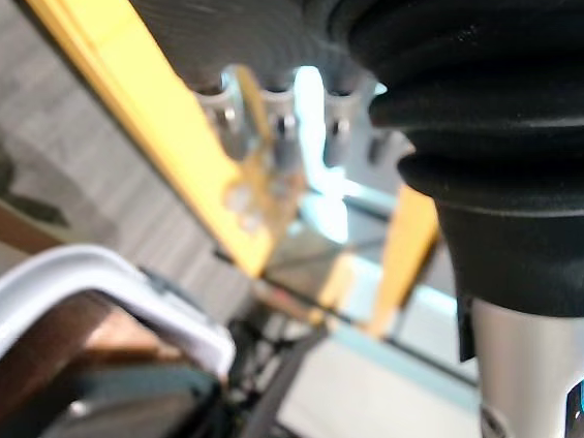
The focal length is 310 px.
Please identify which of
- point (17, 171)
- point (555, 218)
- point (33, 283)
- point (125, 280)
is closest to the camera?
point (555, 218)

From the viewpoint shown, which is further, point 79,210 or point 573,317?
point 79,210

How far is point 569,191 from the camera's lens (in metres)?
0.05

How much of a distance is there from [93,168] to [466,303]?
0.80 meters

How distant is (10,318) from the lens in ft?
0.60

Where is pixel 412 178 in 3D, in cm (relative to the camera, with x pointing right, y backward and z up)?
(2.6, -6.7, 0.9)

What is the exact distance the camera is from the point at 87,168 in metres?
0.69

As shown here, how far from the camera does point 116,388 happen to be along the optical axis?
237mm

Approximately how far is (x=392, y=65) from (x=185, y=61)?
5.9 centimetres

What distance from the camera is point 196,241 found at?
1146 mm

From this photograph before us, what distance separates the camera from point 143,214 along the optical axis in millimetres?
872

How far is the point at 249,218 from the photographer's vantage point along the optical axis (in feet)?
3.11

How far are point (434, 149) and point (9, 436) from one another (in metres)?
0.28

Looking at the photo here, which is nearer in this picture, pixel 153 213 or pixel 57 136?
pixel 57 136

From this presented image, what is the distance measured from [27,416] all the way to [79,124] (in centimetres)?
60.5

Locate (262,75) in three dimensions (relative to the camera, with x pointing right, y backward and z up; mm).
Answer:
(-9, -97, 44)

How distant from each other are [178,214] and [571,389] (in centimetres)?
101.6

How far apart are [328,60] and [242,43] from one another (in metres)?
0.02

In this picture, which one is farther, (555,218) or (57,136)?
(57,136)

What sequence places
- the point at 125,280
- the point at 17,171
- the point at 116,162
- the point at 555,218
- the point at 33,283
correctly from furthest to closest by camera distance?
the point at 116,162, the point at 17,171, the point at 125,280, the point at 33,283, the point at 555,218

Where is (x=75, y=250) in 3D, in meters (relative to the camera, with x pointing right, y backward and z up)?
(-0.147, -0.213, -0.022)

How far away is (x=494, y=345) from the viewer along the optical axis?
0.08m

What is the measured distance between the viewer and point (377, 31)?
60mm
